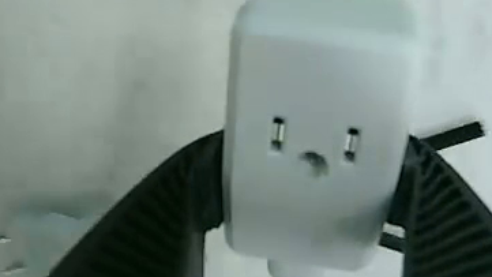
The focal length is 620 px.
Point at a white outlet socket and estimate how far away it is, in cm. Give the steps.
Pixel: (319, 120)
Opposite edges: (225, 130), (406, 142)
Apparent size = sqrt((406 - 225)^2 + (142 - 130)^2) = 181 px
Actual size ≈ 3.4 cm
Depth = focal length * actual size / apparent size = 620 * 3.4 / 181 = 11.6 cm
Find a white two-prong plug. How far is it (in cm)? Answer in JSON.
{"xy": [26, 239], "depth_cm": 23.4}
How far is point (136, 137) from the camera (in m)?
0.22
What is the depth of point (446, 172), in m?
0.12
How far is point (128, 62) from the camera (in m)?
0.21
